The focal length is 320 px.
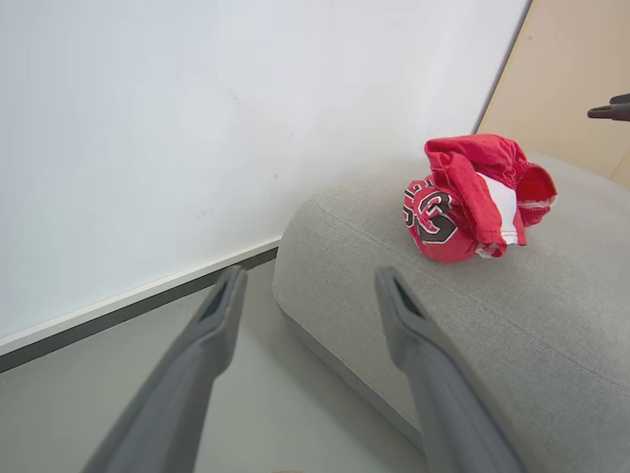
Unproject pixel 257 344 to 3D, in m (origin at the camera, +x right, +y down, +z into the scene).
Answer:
(-0.120, 0.228, 0.658)

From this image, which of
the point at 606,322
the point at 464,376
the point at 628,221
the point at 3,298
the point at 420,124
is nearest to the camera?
the point at 464,376

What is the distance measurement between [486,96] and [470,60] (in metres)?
0.315

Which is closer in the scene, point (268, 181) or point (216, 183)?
point (216, 183)

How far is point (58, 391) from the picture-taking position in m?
0.485

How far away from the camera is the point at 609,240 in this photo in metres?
0.535

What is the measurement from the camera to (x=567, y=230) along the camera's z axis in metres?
0.522

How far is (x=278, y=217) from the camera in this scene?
850 millimetres

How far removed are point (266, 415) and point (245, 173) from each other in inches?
18.90

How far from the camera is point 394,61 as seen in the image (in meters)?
0.886

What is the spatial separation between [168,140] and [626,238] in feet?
2.707

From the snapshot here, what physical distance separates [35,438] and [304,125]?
75.9 centimetres

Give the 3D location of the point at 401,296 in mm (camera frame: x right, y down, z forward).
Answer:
(25, 17, 91)

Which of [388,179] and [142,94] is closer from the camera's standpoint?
[142,94]

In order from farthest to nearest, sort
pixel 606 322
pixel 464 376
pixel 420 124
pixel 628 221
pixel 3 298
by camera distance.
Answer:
pixel 420 124
pixel 628 221
pixel 3 298
pixel 606 322
pixel 464 376

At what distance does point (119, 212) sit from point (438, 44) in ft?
3.331

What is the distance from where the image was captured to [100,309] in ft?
1.870

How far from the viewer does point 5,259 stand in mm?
431

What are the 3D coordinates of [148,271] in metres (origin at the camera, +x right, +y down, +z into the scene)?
(-0.336, 0.071, 0.627)

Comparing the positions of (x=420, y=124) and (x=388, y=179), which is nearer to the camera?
(x=388, y=179)

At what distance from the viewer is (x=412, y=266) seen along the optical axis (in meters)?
0.441

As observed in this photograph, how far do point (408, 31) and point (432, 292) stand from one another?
2.524ft

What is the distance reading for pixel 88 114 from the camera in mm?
433
